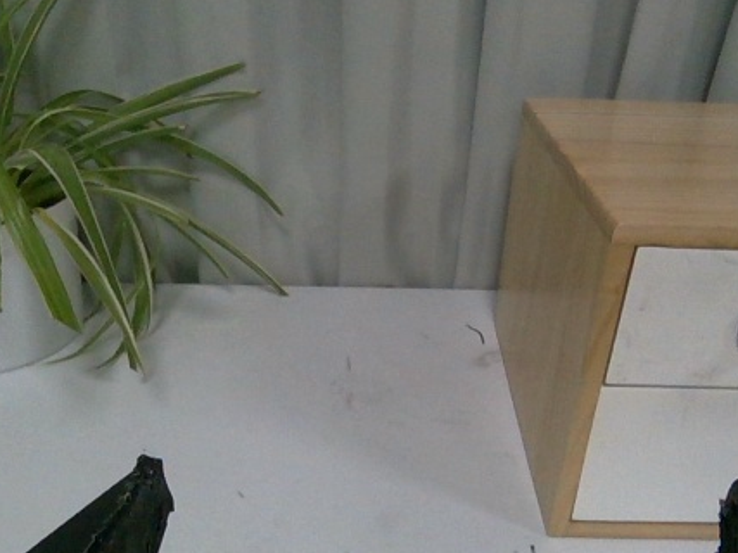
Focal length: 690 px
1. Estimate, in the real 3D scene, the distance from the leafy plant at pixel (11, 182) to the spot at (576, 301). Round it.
around 38 cm
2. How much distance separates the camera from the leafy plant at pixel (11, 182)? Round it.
around 48 cm
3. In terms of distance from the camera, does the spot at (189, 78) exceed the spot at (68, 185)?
yep
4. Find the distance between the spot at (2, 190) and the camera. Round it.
around 47 cm
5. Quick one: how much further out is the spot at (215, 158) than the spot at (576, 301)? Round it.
around 26 cm
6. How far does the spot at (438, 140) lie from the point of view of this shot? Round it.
around 63 cm
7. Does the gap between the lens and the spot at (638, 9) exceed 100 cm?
nope
